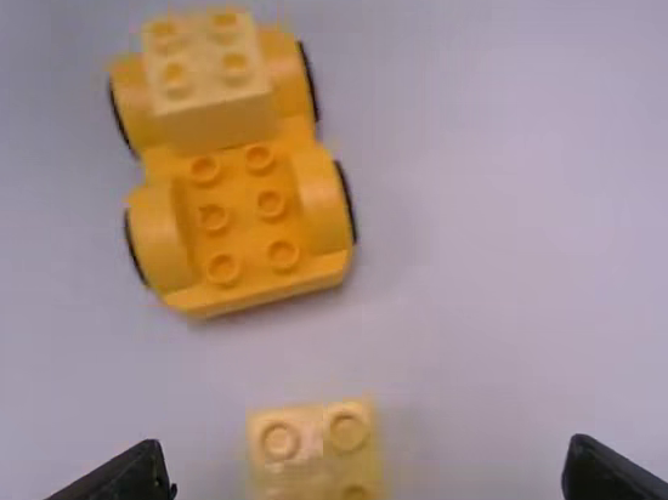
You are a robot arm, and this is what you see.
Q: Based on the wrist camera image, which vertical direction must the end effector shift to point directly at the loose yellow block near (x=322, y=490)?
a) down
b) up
a
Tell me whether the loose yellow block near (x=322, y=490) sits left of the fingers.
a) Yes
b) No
a
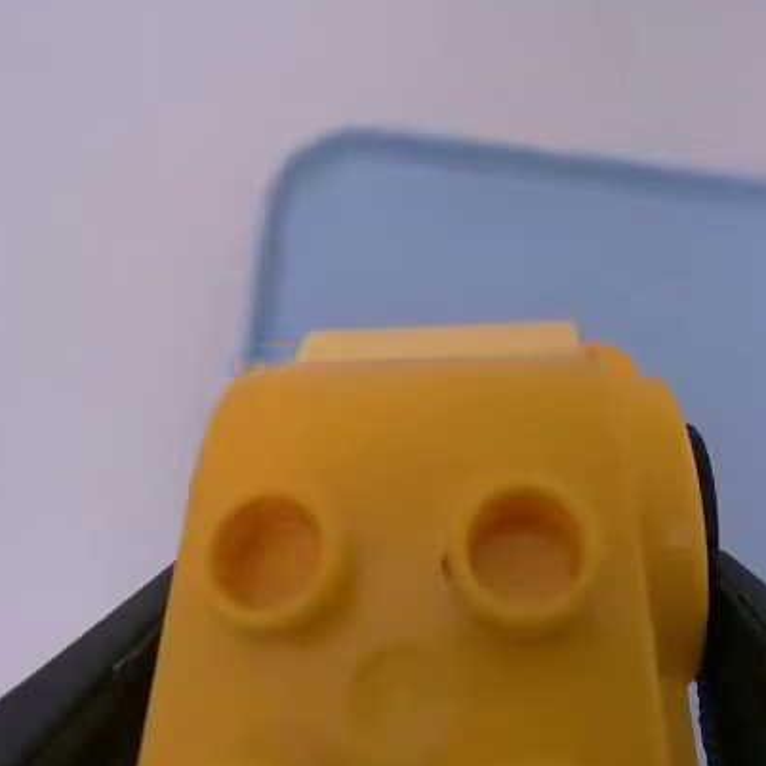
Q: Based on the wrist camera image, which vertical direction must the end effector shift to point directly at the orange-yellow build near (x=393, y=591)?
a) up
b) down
a
